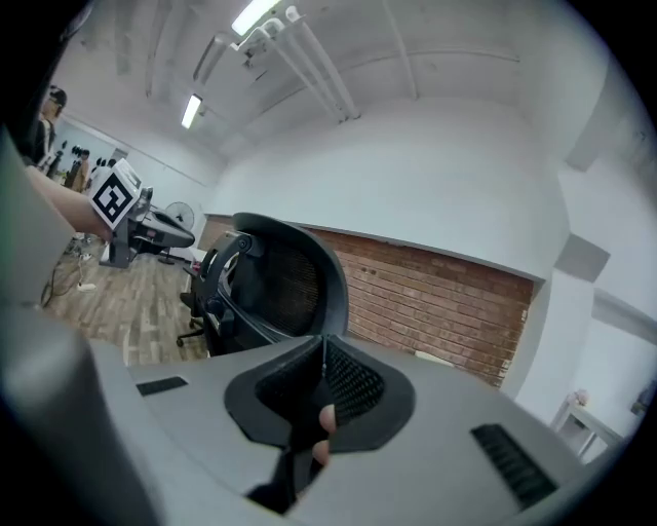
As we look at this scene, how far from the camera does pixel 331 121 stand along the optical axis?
5.299 feet

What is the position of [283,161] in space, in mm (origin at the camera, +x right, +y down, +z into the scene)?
(-623, -1370, 1882)

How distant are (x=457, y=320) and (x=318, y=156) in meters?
1.927

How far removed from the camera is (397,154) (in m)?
1.060

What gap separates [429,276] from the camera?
2.986ft

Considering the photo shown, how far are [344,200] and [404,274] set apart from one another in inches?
29.24

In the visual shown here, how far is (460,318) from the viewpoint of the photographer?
75.0 centimetres

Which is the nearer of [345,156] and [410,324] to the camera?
[410,324]

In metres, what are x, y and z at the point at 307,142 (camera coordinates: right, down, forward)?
(-0.284, -1.557, 1.733)

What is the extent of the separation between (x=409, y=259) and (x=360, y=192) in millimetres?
632

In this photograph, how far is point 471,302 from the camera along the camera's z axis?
0.738 m

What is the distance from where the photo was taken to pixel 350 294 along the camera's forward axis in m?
1.155

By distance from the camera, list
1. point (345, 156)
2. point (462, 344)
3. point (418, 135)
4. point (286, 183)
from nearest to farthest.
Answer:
point (462, 344)
point (418, 135)
point (345, 156)
point (286, 183)

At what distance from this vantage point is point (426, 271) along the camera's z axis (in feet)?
3.046

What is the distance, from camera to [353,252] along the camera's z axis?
1.227 metres

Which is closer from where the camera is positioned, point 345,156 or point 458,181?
point 458,181

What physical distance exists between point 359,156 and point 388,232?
2.673 feet

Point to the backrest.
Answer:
[277,289]
